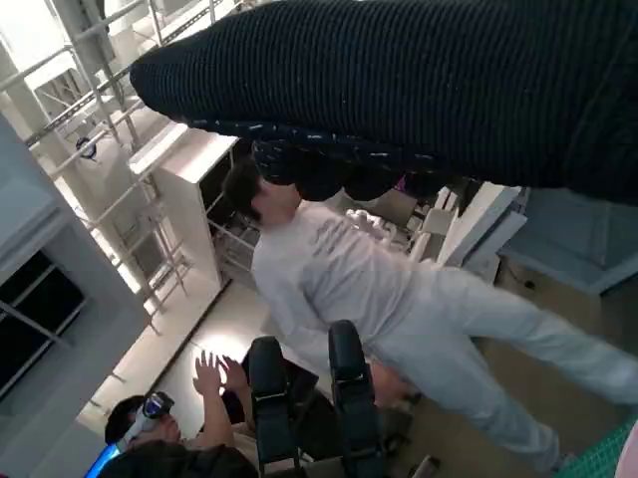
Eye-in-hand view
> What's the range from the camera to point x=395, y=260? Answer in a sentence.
It's roughly 103.6 centimetres from the lens.
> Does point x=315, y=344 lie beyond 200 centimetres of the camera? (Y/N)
N
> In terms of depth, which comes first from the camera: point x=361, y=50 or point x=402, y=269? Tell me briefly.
Going with point x=361, y=50.
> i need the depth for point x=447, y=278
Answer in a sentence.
I'd estimate 103.5 centimetres.
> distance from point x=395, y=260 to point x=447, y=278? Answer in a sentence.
My estimate is 14.2 centimetres.
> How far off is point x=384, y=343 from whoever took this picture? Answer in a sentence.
It's about 97.3 centimetres away.
